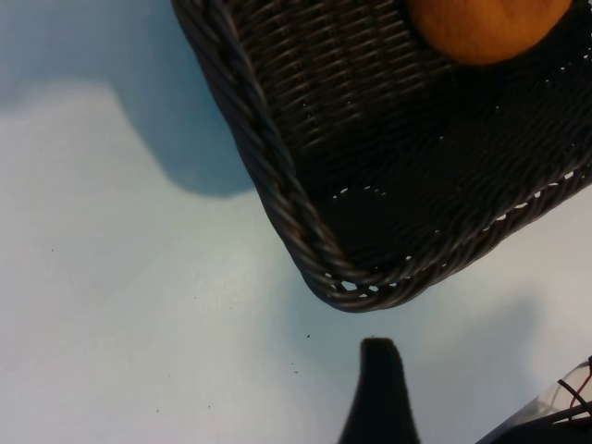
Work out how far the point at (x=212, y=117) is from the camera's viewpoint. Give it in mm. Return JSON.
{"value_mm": 214}
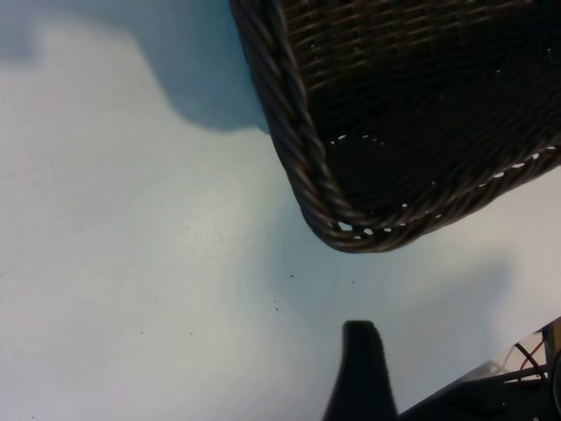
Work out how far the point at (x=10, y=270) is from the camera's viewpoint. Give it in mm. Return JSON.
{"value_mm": 194}
